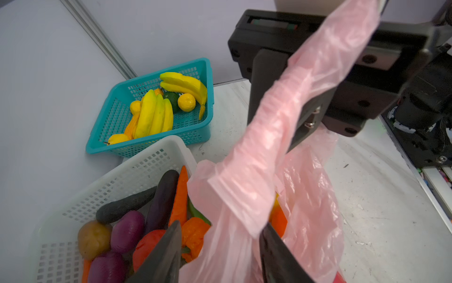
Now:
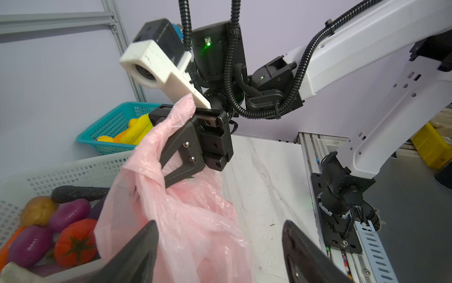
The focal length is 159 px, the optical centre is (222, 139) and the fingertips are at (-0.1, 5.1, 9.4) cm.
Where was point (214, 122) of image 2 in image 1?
[394, 58]
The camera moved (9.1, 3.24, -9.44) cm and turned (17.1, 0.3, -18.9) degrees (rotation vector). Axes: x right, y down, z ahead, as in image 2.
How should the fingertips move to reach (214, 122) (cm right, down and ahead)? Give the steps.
In image 1: (394, 58)
Lens distortion: small
Without the rotation = (394, 58) rotated by (-17.1, -0.3, 18.9) degrees = (392, 165)
Shift in x = 392 - 214 = 178 px
Pixels from centre = 392 - 222 = 170 px
Depth = (focal length * move right - pixels from centre * move ahead) / shift = (159 * 9.1 - 170 * (-9.44)) / 178 = (1446.9 - (-1604.8)) / 178 = 3051.7 / 178 = 17.1 cm
Right of the camera = (x - centre x) * depth / focal length = (214 - 222) * 17.1 / 159 = -0.9 cm
Down from the camera = (y - centre y) * depth / focal length = (122 - 139) * 17.1 / 159 = -1.8 cm
Offset = (right, down, depth) - fingertips = (-0.9, -1.8, 17.1) - (-0.1, 5.1, 9.4) = (-0.8, -6.9, 7.7) cm
Between the fingers? no
